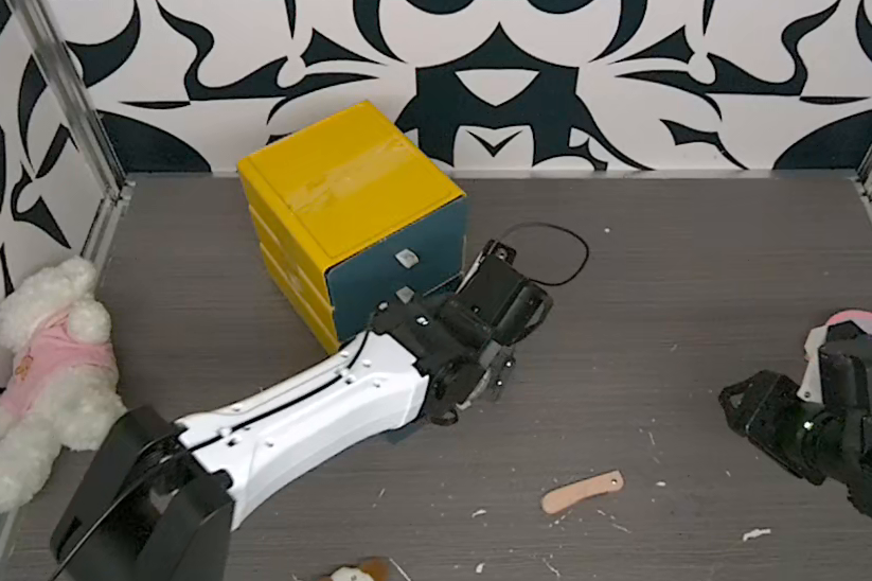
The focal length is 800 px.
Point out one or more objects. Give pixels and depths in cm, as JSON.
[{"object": "yellow drawer cabinet", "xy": [317, 204], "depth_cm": 85.7}, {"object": "white plush dog pink shirt", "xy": [63, 386], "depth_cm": 89.1}]
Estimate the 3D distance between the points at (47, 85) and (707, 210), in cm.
96.3
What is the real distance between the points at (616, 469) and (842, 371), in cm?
34.6
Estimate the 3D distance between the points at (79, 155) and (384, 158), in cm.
53.6
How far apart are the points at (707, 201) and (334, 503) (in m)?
0.714
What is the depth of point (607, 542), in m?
0.877
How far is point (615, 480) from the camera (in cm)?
91.6
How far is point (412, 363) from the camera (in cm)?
59.0
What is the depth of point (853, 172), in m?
1.275
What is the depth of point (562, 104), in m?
1.174
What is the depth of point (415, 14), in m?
1.064
